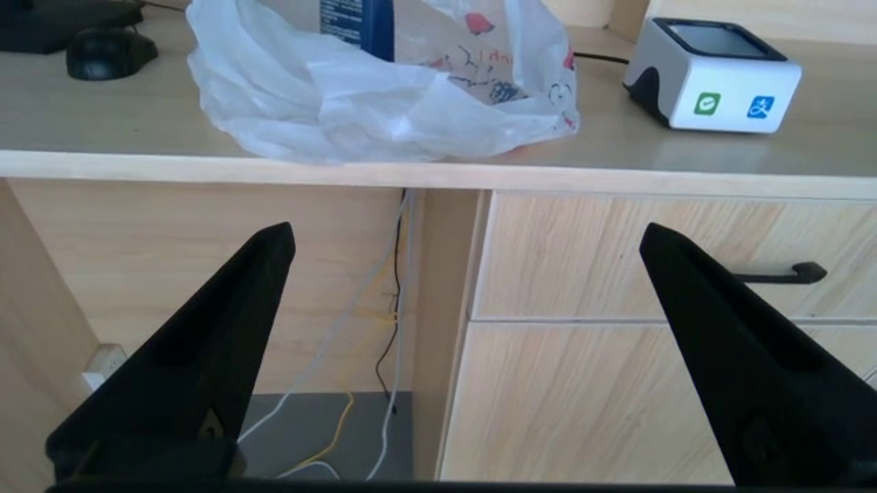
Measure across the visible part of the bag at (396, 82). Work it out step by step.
True size ~ 29.1 cm
Edges: (196, 82), (577, 82)
Apparent size = 577 - 196 = 381 px
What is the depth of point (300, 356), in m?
1.08
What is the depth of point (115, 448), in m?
0.06
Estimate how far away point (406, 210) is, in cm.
82.4
